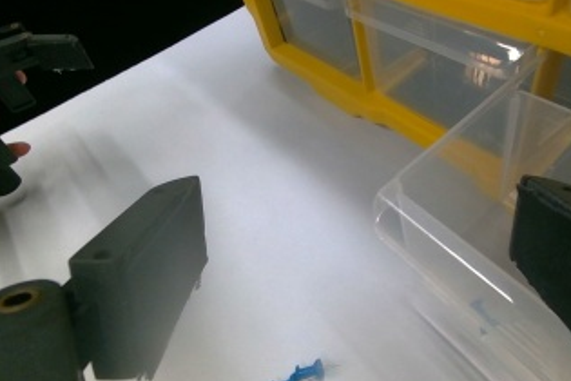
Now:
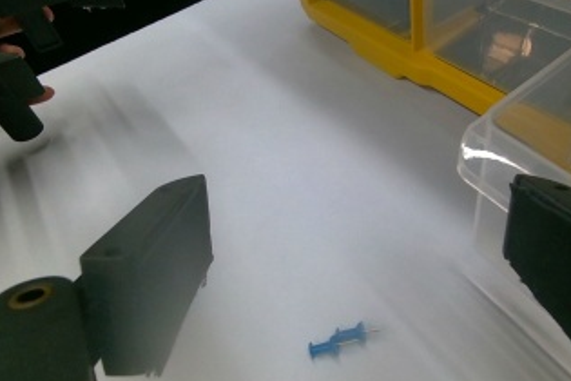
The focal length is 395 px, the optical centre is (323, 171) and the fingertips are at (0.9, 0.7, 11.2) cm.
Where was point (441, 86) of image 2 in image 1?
[393, 125]
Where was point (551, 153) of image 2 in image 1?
[485, 187]
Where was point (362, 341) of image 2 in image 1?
[320, 378]
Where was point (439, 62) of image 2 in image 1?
[389, 103]
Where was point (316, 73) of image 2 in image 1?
[280, 114]
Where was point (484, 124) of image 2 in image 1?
[393, 188]
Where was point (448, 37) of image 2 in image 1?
[397, 77]
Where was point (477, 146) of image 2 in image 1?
[388, 208]
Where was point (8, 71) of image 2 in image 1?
out of view
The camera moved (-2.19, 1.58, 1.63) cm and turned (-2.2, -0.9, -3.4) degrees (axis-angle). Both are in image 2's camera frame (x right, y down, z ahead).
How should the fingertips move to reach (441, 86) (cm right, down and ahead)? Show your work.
Match in image 1: (393, 125)
Lens distortion: small
With the camera's turn undone = (393, 125) rotated by (2.2, 0.9, 3.4) degrees = (403, 114)
Parallax in x = 403 − 441 = -38 px
Pixels from centre = 403 − 323 = 80 px
Depth = (focal length × move right − pixels from centre × move ahead) / parallax = (395 × (-2.19) − 80 × 1.63) / (-38) = (-865.05 − 130.4) / (-38) = -995.45 / (-38) = 26.2 cm
Right of the camera = (x − centre x) × depth / focal length = (441 − 323) × 26.2 / 395 = 7.8 cm
Down from the camera = (y − centre y) × depth / focal length = (86 − 171) × 26.2 / 395 = -5.6 cm
Offset = (right, down, depth) − fingertips = (7.8, -5.6, 26.2) − (0.9, 0.7, 11.2) = (6.9, -6.3, 15.0) cm
Between the fingers? no
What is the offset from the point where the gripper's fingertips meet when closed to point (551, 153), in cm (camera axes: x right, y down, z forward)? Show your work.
Match in image 1: (485, 187)
Lens distortion: small
With the camera's turn undone = (485, 187) rotated by (2.2, 0.9, 3.4) degrees = (491, 182)
Parallax in x = 491 − 551 = -60 px
Pixels from centre = 491 − 323 = 168 px
Depth = (focal length × move right − pixels from centre × move ahead) / parallax = (395 × (-2.19) − 168 × 1.63) / (-60) = (-865.05 − 273.84) / (-60) = -1138.89 / (-60) = 19.0 cm
Right of the camera = (x − centre x) × depth / focal length = (551 − 323) × 19.0 / 395 = 11.0 cm
Down from the camera = (y − centre y) × depth / focal length = (153 − 171) × 19.0 / 395 = -0.9 cm
Offset = (right, down, depth) − fingertips = (11.0, -0.9, 19.0) − (0.9, 0.7, 11.2) = (10.1, -1.6, 7.8) cm
Between the fingers? no
